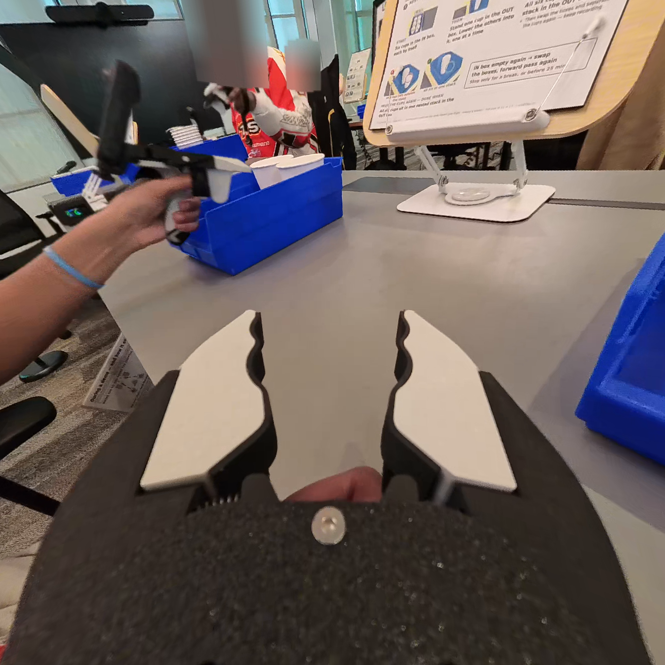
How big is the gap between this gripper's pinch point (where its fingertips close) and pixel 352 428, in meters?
0.103

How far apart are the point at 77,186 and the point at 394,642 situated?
2384 mm

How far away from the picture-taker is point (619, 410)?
140 mm

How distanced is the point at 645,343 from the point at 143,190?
1.785ft

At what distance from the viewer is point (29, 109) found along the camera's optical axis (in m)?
3.268

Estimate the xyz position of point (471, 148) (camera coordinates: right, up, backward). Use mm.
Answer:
(1231, 1636, -2475)

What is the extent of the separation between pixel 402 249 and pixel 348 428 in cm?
29.4

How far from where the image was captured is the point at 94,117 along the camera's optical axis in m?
2.850

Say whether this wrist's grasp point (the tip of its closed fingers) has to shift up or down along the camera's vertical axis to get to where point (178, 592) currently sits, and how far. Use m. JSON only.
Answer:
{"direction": "down", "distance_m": 0.048}

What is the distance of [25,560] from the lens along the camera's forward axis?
0.276 m

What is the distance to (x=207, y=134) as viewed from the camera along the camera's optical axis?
3.532m

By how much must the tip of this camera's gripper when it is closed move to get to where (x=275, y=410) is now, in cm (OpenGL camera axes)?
(-4.7, -7.4, -8.8)

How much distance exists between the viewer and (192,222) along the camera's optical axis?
0.420 meters

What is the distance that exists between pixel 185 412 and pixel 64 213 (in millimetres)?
1022

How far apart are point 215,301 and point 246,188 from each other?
0.335 m

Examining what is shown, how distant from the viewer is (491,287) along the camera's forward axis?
0.303 meters

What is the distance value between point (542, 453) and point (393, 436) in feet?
0.113

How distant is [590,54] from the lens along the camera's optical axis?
28.9 cm

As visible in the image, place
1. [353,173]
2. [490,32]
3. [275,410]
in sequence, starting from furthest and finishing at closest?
[353,173]
[490,32]
[275,410]

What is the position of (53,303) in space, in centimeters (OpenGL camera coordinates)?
(-35.3, 3.7, -35.3)

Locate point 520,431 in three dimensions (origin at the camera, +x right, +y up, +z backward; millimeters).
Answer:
(48, -25, -71)

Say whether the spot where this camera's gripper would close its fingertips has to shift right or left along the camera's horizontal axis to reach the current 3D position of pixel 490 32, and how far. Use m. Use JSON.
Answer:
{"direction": "right", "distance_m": 0.194}

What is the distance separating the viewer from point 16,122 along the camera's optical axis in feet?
10.650

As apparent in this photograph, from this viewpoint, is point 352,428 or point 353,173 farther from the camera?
point 353,173

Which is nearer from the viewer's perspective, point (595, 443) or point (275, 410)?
point (595, 443)

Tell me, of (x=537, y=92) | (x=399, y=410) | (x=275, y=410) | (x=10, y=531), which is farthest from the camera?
(x=10, y=531)

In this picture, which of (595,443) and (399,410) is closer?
(399,410)
